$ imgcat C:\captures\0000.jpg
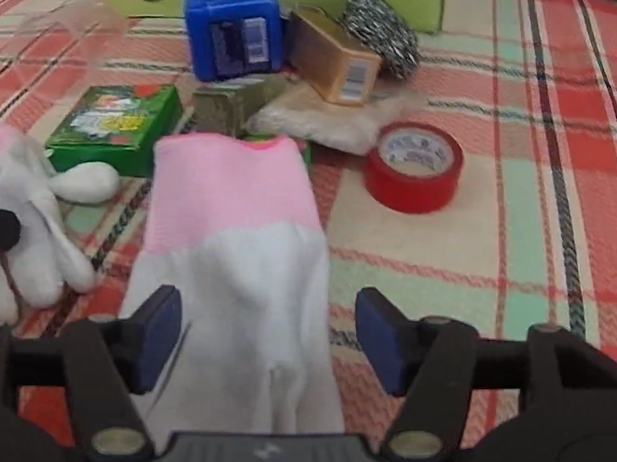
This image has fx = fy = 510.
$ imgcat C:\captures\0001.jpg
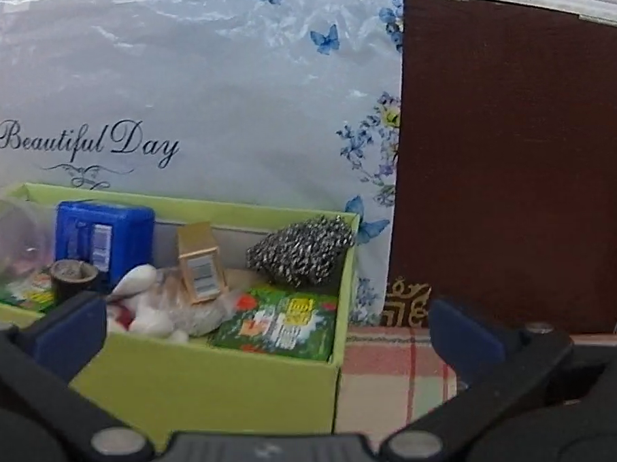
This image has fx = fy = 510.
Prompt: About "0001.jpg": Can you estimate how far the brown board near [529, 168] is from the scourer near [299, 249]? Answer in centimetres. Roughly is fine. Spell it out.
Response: Seventeen centimetres.

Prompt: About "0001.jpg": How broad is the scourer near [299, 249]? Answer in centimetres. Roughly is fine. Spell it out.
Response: Four centimetres.

